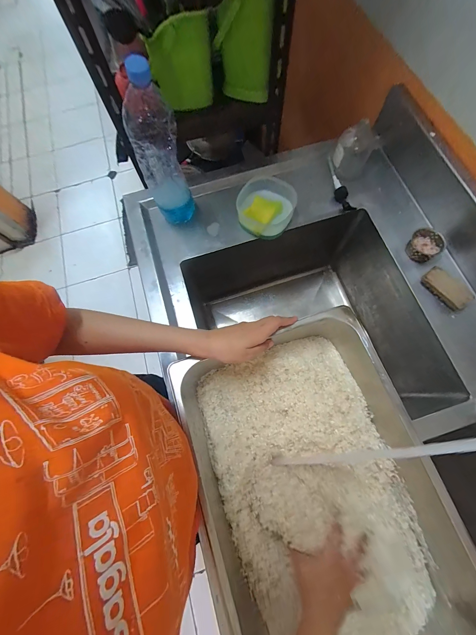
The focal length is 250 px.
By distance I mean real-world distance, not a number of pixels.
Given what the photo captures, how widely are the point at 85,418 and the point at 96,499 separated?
0.192ft

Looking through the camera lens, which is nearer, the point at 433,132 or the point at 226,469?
the point at 226,469

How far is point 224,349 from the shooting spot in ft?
1.258

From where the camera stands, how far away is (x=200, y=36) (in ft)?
1.604

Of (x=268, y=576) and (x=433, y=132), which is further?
(x=433, y=132)

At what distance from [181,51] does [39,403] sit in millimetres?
679

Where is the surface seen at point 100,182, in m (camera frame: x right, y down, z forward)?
(-0.894, -0.877, 1.667)

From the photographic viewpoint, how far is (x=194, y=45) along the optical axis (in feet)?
1.669

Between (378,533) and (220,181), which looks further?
(220,181)

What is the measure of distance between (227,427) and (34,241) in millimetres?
1784

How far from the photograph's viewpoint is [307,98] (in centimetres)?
72.3

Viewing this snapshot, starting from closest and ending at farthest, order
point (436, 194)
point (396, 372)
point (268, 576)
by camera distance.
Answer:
point (268, 576) < point (436, 194) < point (396, 372)

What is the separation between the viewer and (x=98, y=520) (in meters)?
0.182

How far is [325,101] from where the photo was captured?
76.5 centimetres

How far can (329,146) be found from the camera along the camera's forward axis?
638 millimetres

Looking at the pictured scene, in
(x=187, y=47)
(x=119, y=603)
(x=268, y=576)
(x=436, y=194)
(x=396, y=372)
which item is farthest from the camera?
(x=396, y=372)

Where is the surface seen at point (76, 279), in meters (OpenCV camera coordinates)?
(-0.960, -0.226, 1.526)

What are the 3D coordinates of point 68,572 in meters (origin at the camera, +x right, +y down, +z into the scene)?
(-0.107, 0.162, 0.161)

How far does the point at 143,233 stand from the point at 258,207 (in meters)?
0.289

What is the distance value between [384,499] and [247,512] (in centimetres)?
24.0

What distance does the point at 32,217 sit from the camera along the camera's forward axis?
1.507 metres

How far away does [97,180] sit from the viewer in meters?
1.699

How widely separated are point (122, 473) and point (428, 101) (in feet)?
2.752
